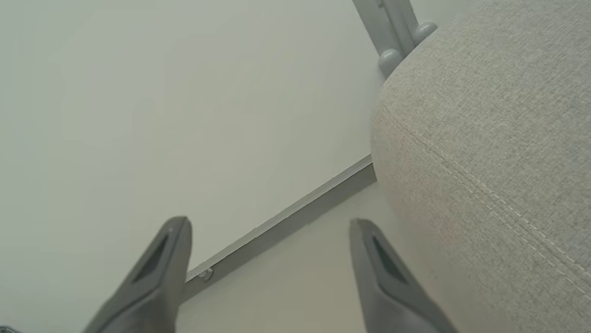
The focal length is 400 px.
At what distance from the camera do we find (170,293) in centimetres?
8.5

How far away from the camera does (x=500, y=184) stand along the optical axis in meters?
0.266

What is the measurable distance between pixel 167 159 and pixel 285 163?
0.738 ft

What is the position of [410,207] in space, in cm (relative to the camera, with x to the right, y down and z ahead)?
(10.6, 3.8, 38.0)

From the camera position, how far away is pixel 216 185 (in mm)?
773

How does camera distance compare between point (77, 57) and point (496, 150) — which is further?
point (77, 57)

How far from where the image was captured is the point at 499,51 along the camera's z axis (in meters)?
0.335

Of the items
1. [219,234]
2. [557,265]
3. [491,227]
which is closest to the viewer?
[557,265]

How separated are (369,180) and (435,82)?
0.521m

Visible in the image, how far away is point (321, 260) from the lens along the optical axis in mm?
792

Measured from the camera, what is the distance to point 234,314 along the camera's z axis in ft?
2.647

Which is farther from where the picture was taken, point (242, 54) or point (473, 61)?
point (242, 54)

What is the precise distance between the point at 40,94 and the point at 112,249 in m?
0.332

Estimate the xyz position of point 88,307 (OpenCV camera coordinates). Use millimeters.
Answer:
(-478, 321, 835)

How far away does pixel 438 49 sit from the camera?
0.401m

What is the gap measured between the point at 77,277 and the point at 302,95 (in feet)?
2.001

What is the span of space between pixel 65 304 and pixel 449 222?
865 mm

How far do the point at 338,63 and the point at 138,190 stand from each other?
432mm

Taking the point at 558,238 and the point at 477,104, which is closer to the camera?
the point at 558,238

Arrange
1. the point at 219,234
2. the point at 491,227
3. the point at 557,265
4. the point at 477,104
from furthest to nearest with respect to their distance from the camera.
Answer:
the point at 219,234 > the point at 477,104 > the point at 491,227 > the point at 557,265

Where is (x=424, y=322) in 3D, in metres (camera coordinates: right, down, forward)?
(0.024, 0.029, 0.073)

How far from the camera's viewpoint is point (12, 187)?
0.683 m

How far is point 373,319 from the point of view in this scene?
0.084 m
